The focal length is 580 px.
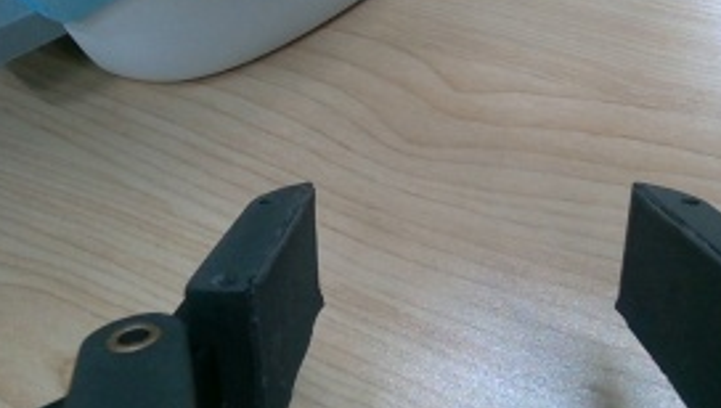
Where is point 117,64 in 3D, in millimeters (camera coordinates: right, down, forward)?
(-78, -45, 194)

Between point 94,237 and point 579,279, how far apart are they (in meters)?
0.130

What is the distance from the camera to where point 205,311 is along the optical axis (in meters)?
0.071

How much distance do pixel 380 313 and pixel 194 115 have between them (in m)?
0.097

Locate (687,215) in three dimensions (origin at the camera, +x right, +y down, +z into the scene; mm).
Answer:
(49, 2, 82)

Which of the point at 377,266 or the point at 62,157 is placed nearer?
the point at 377,266

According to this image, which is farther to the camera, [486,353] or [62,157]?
[62,157]

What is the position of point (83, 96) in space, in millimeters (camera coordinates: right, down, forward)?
(-95, -37, 207)

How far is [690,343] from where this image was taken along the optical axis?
7.7 cm

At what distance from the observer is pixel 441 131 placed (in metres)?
0.167

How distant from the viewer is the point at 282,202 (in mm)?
95

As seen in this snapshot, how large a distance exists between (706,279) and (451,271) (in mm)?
70

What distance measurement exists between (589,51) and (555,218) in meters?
0.066

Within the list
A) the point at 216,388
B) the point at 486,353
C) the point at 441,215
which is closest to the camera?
the point at 216,388

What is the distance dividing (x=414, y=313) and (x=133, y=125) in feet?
0.380

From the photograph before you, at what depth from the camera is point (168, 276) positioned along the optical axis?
154 mm

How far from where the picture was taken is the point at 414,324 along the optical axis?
0.433 feet

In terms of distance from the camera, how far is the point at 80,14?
0.562 ft

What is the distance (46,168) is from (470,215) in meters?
0.133

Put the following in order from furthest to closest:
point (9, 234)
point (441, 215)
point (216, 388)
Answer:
point (9, 234)
point (441, 215)
point (216, 388)

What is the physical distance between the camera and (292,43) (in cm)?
20.4

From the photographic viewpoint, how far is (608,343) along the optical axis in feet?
0.395

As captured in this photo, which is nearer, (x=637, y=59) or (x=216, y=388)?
(x=216, y=388)
